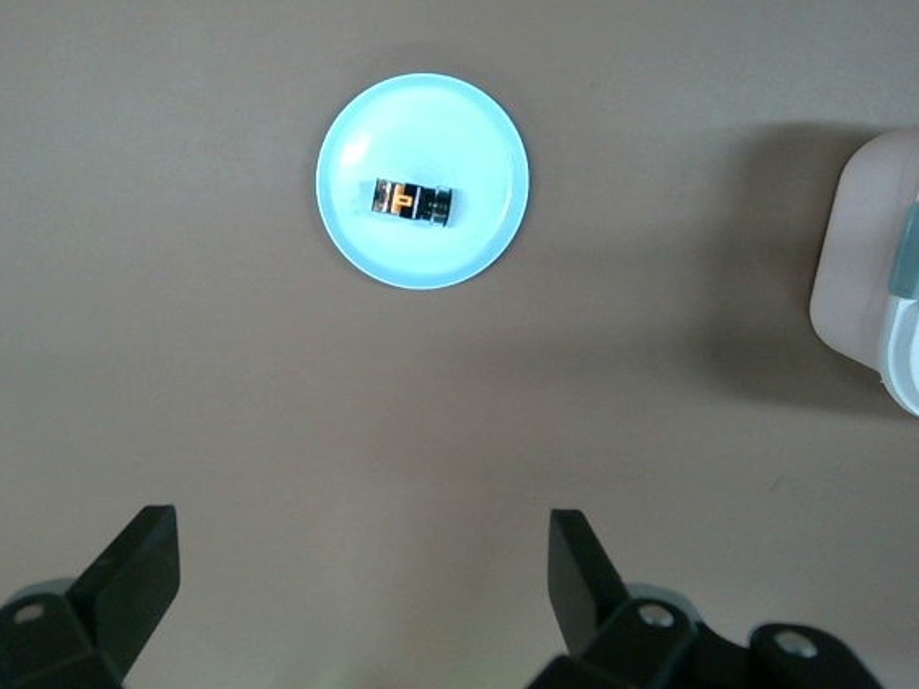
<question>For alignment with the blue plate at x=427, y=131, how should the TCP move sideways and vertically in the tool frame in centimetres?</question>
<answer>3.1 to the right, 18.0 up</answer>
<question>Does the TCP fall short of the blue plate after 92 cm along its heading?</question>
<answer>no</answer>
